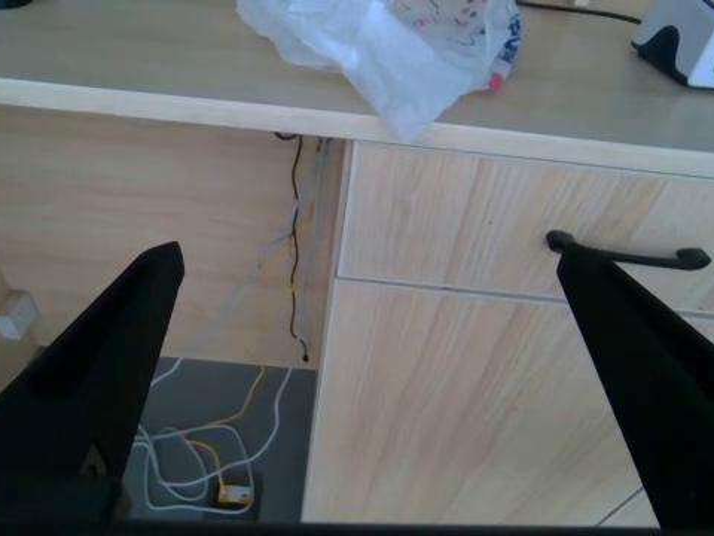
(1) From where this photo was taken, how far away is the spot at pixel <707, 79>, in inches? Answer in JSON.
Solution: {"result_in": 16}
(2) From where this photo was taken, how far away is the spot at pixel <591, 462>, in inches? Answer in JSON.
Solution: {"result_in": 25}
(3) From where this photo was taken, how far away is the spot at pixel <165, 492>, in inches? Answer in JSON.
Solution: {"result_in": 42}
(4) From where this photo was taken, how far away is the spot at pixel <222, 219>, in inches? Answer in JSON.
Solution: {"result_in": 39}
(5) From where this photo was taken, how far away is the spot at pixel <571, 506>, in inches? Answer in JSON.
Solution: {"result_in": 28}
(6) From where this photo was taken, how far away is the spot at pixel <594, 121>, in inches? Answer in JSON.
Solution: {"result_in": 14}
